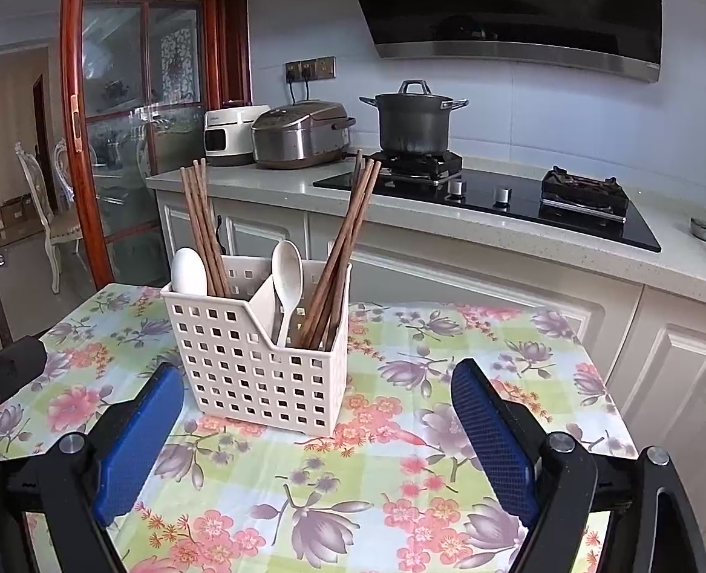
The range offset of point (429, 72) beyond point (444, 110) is 24.1 cm.
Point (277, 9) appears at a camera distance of 127.2 cm.
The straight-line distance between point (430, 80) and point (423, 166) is 46.2 cm.
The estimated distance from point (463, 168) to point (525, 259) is 59.7 cm.
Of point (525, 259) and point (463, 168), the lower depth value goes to point (525, 259).
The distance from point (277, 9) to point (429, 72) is 77.2 cm.
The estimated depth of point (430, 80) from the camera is 111.0 cm.
